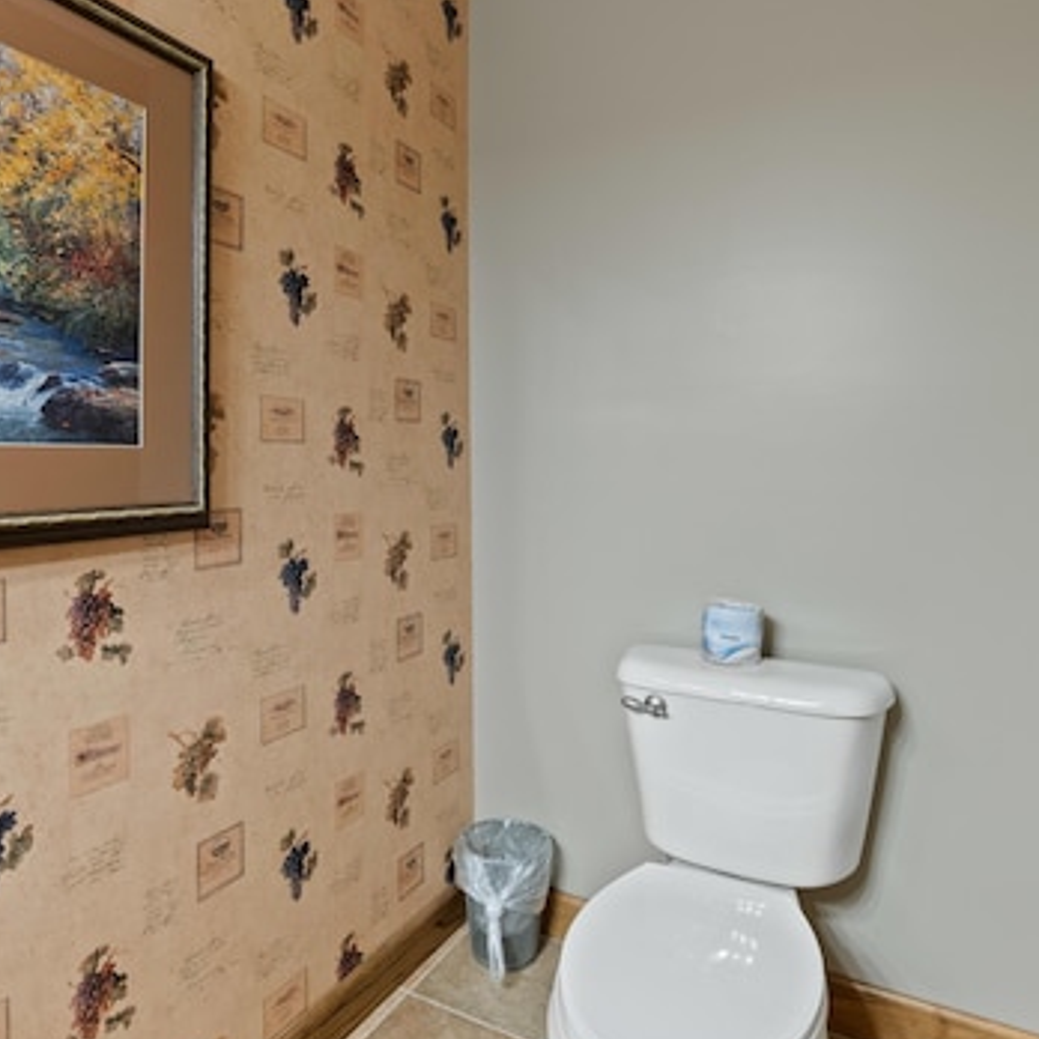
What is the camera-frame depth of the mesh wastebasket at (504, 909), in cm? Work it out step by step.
Edges: (502, 818), (502, 980)
True span across the view: about 36.6 cm
Span in the image = 980 - 818 = 162 px
Focal length: about 790 px
Distance from the camera = focal length * true span / span in the image = 790 * 36.6 / 162 = 178.5 cm
